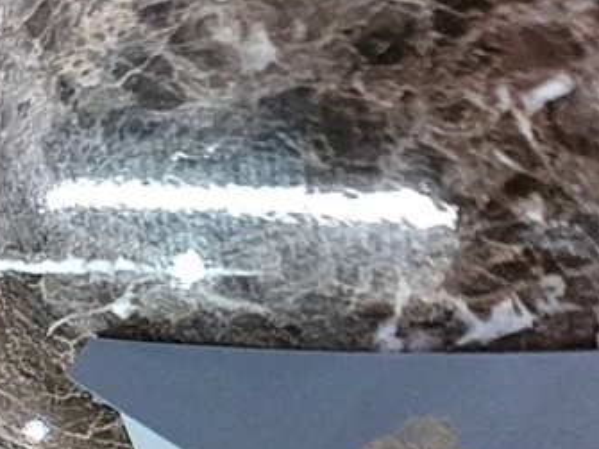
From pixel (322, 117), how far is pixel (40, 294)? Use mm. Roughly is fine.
About 111 mm
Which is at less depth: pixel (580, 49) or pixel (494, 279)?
Pixel (580, 49)
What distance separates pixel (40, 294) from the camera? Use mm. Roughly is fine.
About 182 mm
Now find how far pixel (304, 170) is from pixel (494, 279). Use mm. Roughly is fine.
About 50 mm
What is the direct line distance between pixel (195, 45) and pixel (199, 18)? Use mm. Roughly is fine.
About 6 mm
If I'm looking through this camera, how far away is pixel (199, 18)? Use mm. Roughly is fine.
About 128 mm
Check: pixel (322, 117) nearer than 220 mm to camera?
Yep
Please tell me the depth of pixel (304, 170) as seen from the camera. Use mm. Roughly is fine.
About 137 mm
